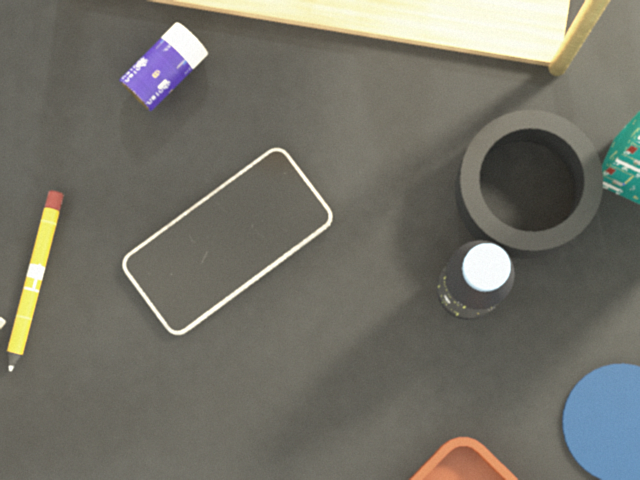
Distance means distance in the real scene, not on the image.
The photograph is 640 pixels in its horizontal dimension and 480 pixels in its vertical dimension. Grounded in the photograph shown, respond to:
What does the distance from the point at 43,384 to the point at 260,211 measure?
0.205 m

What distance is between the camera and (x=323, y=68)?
1.160 meters

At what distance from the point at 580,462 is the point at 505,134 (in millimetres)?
246

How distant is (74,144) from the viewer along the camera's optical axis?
1.152m

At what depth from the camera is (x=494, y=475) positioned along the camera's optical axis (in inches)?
43.84

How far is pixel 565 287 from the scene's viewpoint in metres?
1.136

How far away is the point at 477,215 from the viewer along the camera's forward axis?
1.095 meters

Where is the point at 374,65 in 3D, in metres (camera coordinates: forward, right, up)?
(1.160, 0.041, 0.133)

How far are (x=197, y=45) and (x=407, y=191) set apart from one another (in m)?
0.191

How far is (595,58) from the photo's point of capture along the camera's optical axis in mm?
1160

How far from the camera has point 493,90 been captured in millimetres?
1157

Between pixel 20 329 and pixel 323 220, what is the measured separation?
9.35 inches

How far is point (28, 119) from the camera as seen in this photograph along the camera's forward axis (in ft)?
3.787

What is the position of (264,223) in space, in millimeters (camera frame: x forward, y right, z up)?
(1135, -41, 12)
